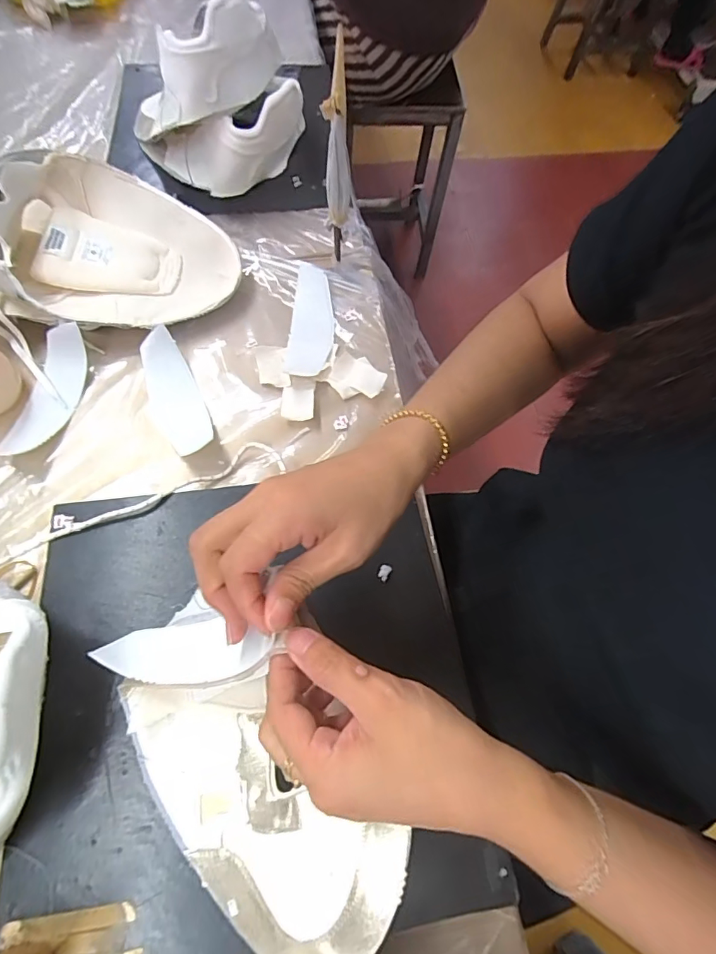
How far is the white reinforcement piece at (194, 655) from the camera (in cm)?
29.7
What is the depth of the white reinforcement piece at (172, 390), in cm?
46.6
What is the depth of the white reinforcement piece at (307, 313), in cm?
52.5
